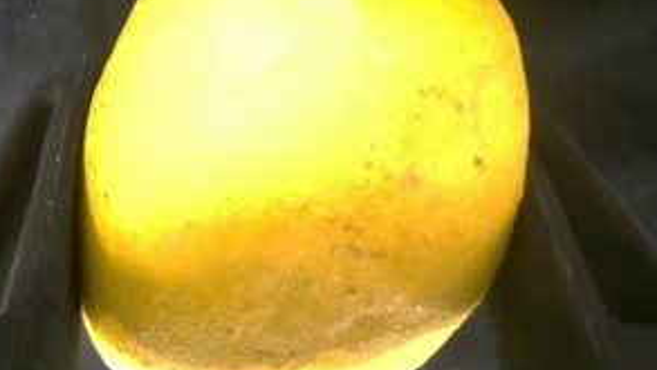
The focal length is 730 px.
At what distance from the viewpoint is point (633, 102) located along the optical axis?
13.7 cm

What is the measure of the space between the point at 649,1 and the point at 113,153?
88mm

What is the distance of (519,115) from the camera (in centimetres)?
10.3

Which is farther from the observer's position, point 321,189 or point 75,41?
point 75,41

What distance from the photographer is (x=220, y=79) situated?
8.7 centimetres

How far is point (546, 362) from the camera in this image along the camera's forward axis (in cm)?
10.1

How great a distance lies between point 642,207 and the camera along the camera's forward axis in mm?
155

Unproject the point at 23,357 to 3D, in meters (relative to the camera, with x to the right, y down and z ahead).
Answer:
(-0.035, 0.020, 0.081)

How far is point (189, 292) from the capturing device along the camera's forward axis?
0.10 m

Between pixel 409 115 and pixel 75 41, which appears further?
pixel 75 41

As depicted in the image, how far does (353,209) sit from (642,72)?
0.07 m

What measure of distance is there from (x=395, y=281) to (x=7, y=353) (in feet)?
0.16

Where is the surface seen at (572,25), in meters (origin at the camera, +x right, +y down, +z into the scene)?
(0.040, -0.026, 0.124)

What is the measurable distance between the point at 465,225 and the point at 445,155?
0.01 metres

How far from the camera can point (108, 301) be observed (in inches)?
4.08

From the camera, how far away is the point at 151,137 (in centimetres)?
9.1

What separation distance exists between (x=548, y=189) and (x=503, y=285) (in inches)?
0.70

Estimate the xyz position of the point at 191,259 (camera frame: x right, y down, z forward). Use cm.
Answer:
(-1.8, 0.9, 9.3)

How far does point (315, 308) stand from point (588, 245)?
38 mm

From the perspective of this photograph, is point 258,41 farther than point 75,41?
No

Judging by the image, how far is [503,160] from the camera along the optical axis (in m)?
0.10
